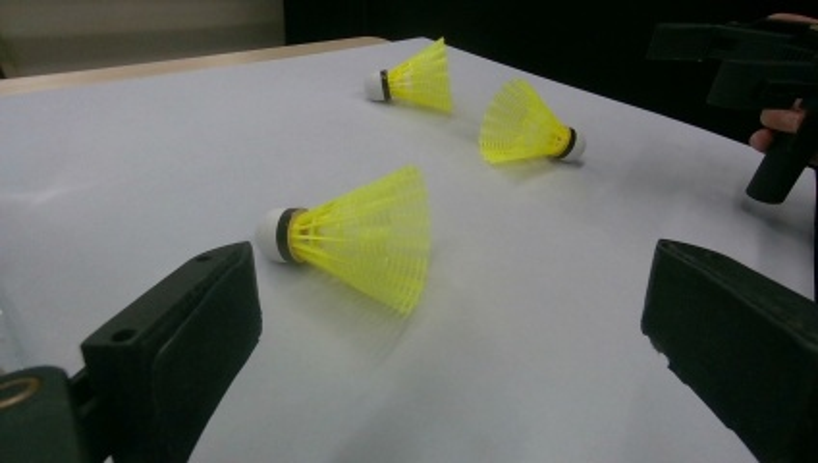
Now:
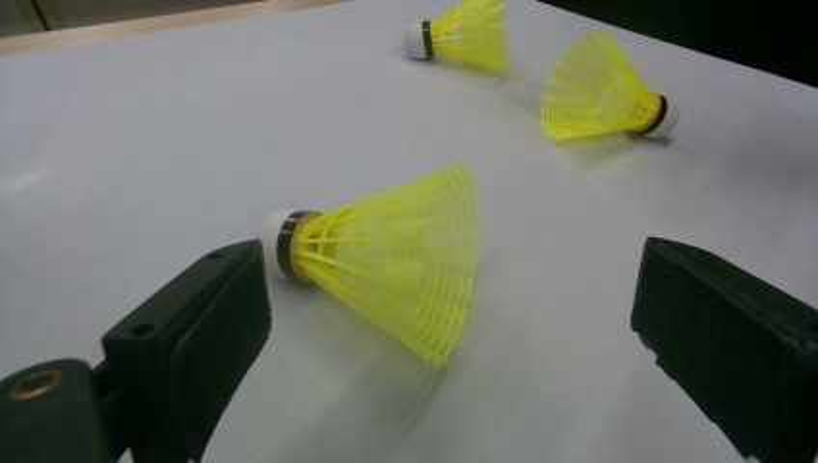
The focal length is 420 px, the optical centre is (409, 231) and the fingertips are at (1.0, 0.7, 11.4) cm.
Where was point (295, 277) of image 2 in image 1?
[291, 258]
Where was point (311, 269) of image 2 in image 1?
[304, 251]
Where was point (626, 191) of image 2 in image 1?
[548, 201]
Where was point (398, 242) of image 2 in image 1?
[368, 229]
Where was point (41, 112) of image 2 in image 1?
[49, 142]
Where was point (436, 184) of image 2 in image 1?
[396, 183]
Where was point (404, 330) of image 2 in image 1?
[375, 296]
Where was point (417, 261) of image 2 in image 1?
[384, 245]
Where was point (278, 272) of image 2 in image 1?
[277, 257]
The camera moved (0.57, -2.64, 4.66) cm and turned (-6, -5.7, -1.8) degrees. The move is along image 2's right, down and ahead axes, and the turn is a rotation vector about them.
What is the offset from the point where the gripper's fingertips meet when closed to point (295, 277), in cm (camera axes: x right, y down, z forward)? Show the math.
In image 1: (291, 258)
Lens distortion: small
With the camera's turn undone = (291, 258) rotated by (6, 5.7, 1.8) degrees = (335, 211)
Disparity in y = 211 - 277 = -66 px
Pixels from centre = 211 - 231 = -20 px
Depth = (focal length * move down - pixels from centre * move ahead) / disparity = (420 * (-2.64) - (-20) * 4.66) / (-66) = (-1108.8 - (-93.2)) / (-66) = -1015.6 / (-66) = 15.4 cm
Right of the camera = (x - centre x) * depth / focal length = (295 - 409) * 15.4 / 420 = -4.2 cm
Down from the camera = (y - centre y) * depth / focal length = (277 - 231) * 15.4 / 420 = 1.7 cm
Offset = (right, down, depth) - fingertips = (-4.2, 1.7, 15.4) - (1.0, 0.7, 11.4) = (-5.2, 1.0, 4.0) cm
Would closing now pinch that exact spot? no
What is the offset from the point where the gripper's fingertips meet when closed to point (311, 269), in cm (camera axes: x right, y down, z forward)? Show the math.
In image 1: (304, 251)
Lens distortion: small
With the camera's turn undone = (304, 251) rotated by (6, 5.7, 1.8) degrees = (348, 204)
Disparity in y = 204 - 269 = -65 px
Pixels from centre = 204 - 231 = -27 px
Depth = (focal length * move down - pixels from centre * move ahead) / disparity = (420 * (-2.64) - (-27) * 4.66) / (-65) = (-1108.8 - (-125.82)) / (-65) = -982.98 / (-65) = 15.1 cm
Right of the camera = (x - centre x) * depth / focal length = (311 - 409) * 15.1 / 420 = -3.5 cm
Down from the camera = (y - centre y) * depth / focal length = (269 - 231) * 15.1 / 420 = 1.4 cm
Offset = (right, down, depth) - fingertips = (-3.5, 1.4, 15.1) - (1.0, 0.7, 11.4) = (-4.5, 0.7, 3.7) cm
Would closing now pinch that exact spot? no
